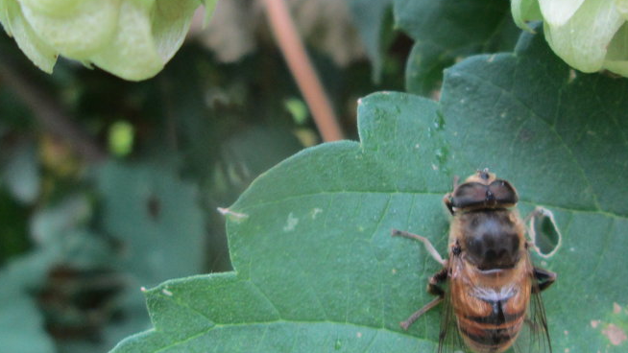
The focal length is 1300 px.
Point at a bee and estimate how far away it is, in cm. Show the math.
Location: (488, 273)
Opposite edges: (471, 177), (502, 351)
Apparent size = √((502 − 471)² + (351 − 177)²) = 177 px
True size ≈ 1.5 cm
Depth = focal length × true size / apparent size = 1300 × 1.5 / 177 = 11.0 cm
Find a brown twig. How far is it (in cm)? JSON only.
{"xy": [288, 27], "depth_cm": 16.3}
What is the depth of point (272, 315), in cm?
10.3
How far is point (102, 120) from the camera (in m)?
0.195
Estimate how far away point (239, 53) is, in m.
0.175
